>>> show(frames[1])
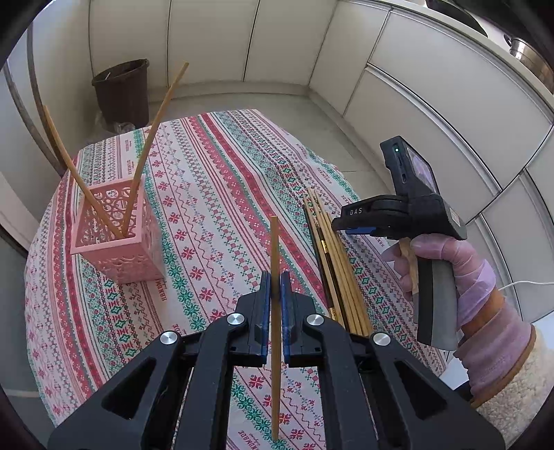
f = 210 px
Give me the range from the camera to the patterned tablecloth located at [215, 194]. 0.294 m
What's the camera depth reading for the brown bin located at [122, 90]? 0.507 m
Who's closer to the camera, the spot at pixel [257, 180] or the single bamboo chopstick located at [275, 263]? the single bamboo chopstick located at [275, 263]
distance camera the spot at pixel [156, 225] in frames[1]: 0.224 m
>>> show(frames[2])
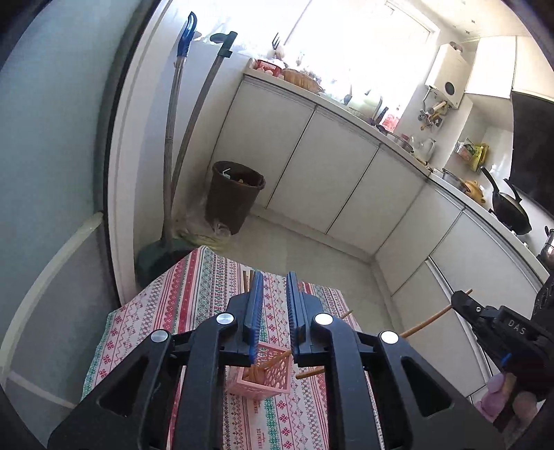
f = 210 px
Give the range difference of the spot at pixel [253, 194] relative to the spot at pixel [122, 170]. 0.702 m
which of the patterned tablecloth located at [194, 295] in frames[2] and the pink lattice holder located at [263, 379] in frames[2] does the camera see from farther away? the patterned tablecloth
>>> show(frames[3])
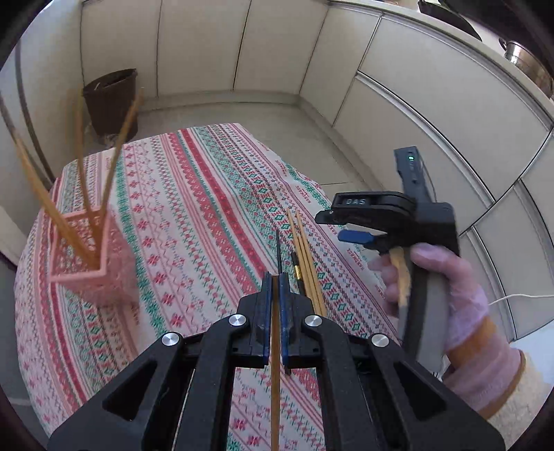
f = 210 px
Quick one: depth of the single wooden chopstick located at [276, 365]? 0.110 m
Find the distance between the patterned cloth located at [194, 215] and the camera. 0.287 m
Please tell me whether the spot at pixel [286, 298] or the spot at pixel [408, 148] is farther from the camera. the spot at pixel [408, 148]
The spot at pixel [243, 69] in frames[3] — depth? 0.865 m
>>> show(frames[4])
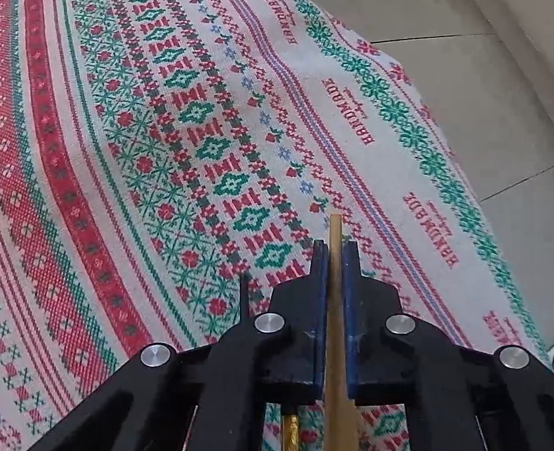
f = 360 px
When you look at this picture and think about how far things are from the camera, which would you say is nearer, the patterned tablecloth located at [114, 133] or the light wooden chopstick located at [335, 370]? the light wooden chopstick
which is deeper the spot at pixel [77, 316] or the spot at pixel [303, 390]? the spot at pixel [77, 316]
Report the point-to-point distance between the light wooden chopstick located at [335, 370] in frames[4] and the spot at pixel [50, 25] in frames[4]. 0.220 m
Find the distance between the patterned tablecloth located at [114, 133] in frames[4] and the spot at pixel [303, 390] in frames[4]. 0.127 m
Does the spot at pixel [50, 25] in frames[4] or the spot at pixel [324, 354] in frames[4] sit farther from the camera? the spot at pixel [50, 25] in frames[4]
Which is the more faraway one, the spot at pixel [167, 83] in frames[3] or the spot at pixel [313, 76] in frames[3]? the spot at pixel [313, 76] in frames[3]
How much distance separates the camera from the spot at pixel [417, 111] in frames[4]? 0.177 m
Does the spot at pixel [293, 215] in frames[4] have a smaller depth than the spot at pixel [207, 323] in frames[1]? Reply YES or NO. YES
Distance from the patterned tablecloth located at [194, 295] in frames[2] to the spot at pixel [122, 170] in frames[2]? 0.284 m
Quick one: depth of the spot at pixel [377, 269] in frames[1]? 0.288 m
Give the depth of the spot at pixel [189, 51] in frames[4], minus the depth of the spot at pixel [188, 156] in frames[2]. -0.593 m
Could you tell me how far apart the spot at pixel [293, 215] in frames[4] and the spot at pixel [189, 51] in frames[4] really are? 0.093 m
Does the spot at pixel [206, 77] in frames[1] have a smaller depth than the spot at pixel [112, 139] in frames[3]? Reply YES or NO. NO
